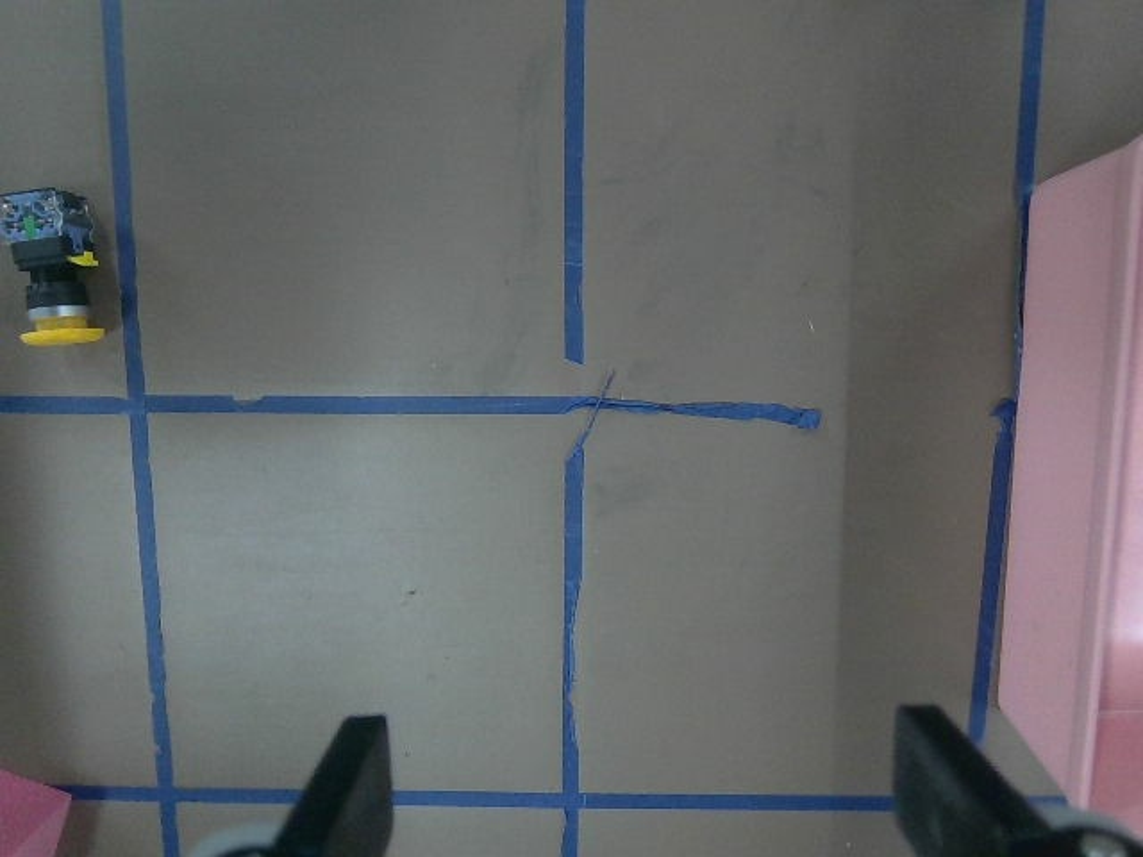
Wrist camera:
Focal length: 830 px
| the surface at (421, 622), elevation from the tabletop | 0.0 centimeters |
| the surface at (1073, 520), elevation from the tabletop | 7.1 centimeters |
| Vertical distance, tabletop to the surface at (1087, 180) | 5.7 centimeters |
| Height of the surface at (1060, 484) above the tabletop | 5.5 centimeters |
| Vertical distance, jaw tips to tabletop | 30.4 centimeters |
